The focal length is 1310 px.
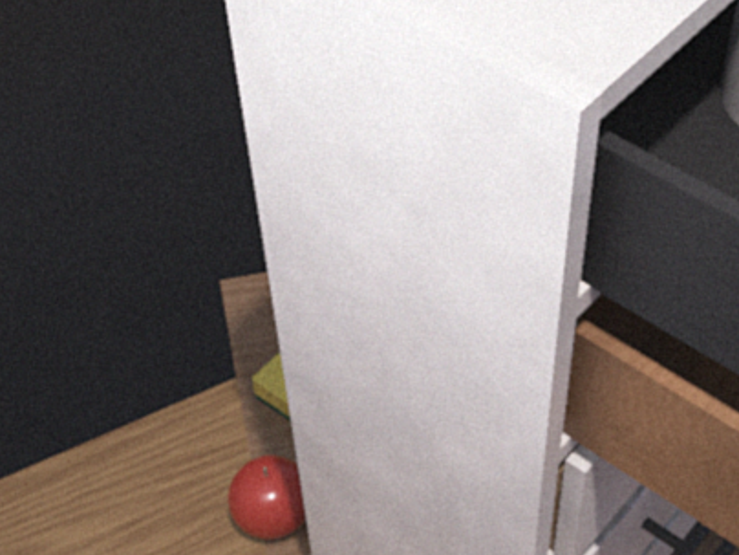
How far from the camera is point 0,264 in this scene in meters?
1.351

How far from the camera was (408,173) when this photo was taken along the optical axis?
53.9 cm

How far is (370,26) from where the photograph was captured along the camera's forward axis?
0.497 m

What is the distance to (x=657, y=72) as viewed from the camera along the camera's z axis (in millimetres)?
621

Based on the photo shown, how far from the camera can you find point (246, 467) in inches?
38.18
